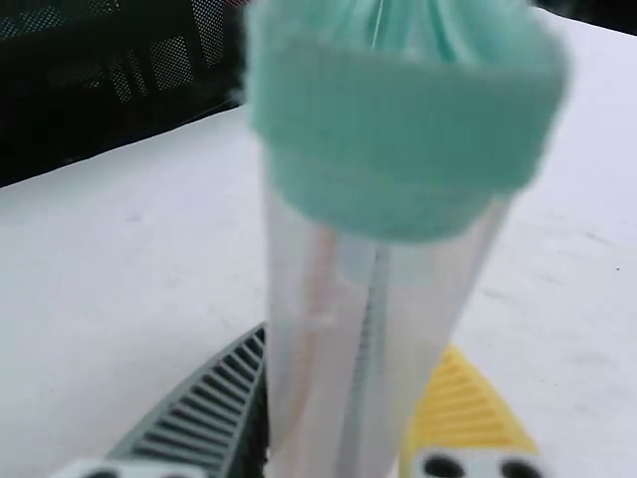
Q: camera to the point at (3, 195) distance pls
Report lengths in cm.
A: It's 42.4 cm away.
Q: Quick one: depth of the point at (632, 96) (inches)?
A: Roughly 18.4 in.
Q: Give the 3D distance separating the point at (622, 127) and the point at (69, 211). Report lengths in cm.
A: ~51.7 cm
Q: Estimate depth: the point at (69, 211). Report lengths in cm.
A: Depth: 40.0 cm.
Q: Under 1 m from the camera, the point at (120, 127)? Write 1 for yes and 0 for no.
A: 1
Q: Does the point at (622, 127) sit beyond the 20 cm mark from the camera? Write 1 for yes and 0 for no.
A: 1
